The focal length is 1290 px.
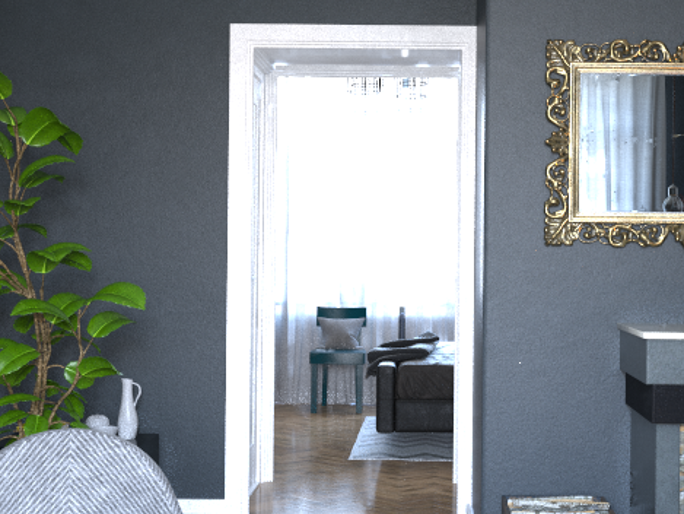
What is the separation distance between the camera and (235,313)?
237 inches

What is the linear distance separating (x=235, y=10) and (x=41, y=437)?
3.46m

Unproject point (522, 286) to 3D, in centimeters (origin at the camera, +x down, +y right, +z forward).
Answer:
(11, 68, 483)

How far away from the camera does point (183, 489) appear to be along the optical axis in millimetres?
6064

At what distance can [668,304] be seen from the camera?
15.7 feet

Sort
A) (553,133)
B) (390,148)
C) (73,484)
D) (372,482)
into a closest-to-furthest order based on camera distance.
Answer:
(73,484) → (553,133) → (372,482) → (390,148)

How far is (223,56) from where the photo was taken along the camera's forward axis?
6052 millimetres

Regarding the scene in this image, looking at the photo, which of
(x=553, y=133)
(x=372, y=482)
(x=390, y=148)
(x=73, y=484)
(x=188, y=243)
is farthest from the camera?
(x=390, y=148)

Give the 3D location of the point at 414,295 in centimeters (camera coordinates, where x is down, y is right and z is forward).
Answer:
(31, 60, 1053)

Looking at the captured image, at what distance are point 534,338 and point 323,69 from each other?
2616mm

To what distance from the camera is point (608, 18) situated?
15.8 ft

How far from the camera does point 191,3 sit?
19.9ft

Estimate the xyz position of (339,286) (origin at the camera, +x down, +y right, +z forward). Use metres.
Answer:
(0.24, -0.02, 10.58)

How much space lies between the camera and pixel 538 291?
482 centimetres

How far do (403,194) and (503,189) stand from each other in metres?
6.15

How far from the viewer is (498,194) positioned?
15.8 feet

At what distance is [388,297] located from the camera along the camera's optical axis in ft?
34.5

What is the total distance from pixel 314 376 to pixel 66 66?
4.40 metres

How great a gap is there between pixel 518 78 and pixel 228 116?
171 centimetres

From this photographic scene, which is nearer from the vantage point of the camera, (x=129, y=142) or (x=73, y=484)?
(x=73, y=484)

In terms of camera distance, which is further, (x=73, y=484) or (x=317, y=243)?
(x=317, y=243)

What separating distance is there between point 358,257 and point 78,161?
4.67 m
